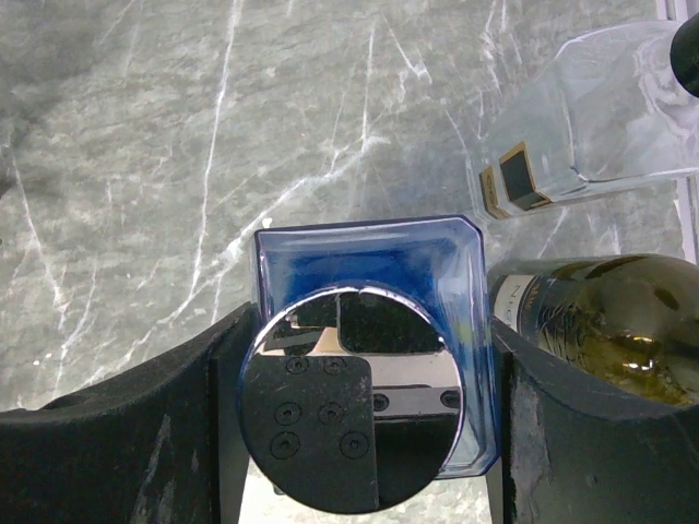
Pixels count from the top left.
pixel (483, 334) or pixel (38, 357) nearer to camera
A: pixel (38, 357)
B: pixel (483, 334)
B
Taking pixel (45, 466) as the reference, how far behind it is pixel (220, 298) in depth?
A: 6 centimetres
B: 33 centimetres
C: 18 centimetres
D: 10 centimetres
B
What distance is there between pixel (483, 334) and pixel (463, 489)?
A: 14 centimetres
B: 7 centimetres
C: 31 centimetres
C
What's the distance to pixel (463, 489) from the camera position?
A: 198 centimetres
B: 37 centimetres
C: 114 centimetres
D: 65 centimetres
B
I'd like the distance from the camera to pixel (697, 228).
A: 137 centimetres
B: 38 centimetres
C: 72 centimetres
B
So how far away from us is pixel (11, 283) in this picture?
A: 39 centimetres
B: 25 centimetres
A
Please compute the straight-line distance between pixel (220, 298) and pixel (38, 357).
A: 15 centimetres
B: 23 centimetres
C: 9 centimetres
A
